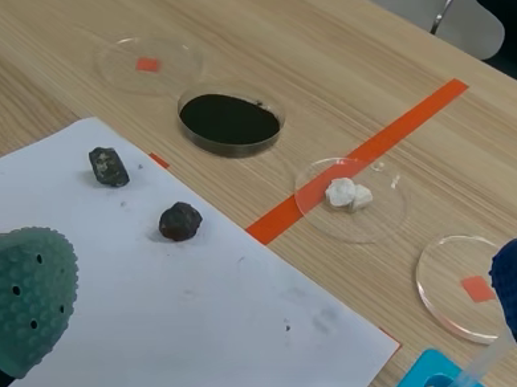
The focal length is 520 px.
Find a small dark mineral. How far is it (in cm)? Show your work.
Position in the image: (180, 223)
Edge pixels: (162, 213), (196, 230)
Size in the image = sqrt((196 - 162)**2 + (230 - 213)**2) = 38 px
Physical size ~ 2.5 cm
Depth = focal length * physical size / size in the image = 520 * 2.5 / 38 = 34.2 cm
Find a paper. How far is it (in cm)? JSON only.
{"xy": [203, 369], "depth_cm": 29.2}
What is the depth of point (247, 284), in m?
0.334
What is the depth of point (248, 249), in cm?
35.2
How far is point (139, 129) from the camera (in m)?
0.406
